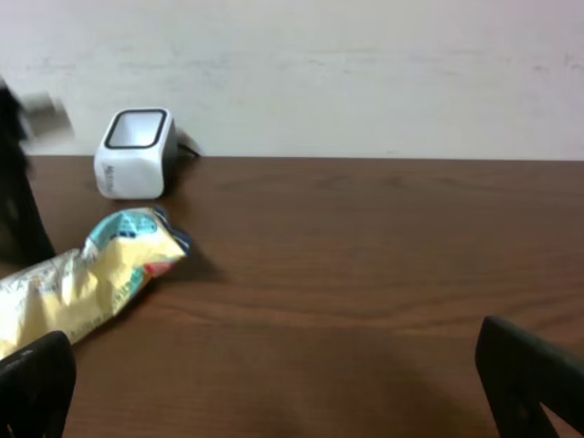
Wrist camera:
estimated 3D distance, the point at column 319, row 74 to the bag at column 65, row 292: 41.8 cm
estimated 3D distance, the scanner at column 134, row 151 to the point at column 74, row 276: 22.3 cm
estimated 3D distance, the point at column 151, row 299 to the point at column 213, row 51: 35.7 cm
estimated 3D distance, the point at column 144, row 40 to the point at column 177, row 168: 18.1 cm
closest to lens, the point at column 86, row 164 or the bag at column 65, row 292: The bag at column 65, row 292
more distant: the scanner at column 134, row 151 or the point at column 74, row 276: The scanner at column 134, row 151
